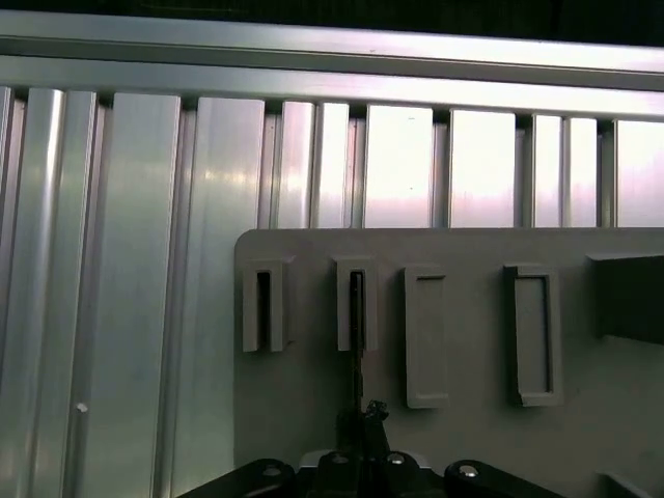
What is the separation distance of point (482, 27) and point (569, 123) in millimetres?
1009

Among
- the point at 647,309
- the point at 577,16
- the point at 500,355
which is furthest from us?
the point at 577,16

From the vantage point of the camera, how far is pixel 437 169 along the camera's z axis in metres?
0.193

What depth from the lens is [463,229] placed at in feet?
0.599

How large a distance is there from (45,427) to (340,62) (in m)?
0.213

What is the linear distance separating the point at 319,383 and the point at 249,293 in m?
0.053

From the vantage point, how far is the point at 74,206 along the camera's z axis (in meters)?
0.186

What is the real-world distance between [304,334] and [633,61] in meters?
0.202

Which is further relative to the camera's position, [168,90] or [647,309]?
[168,90]

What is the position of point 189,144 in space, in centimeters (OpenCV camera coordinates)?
(-6.5, -5.1, 18.9)

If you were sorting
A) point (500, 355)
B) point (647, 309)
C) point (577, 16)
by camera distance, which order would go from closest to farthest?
point (647, 309)
point (500, 355)
point (577, 16)

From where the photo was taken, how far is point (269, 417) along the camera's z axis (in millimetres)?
178

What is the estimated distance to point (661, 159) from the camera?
0.637ft

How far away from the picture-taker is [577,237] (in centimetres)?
18.4

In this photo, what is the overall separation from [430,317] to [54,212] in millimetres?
174

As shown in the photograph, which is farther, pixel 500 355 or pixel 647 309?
pixel 500 355

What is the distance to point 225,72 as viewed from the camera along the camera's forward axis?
0.191m

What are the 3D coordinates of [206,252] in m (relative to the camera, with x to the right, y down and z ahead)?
(-0.056, -0.001, 0.185)

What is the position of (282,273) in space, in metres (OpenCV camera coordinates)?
(-0.019, 0.007, 0.165)

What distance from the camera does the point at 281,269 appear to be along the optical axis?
0.163 meters

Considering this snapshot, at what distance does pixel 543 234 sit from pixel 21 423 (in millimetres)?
247

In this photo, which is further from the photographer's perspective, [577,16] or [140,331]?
[577,16]

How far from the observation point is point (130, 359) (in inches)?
7.15
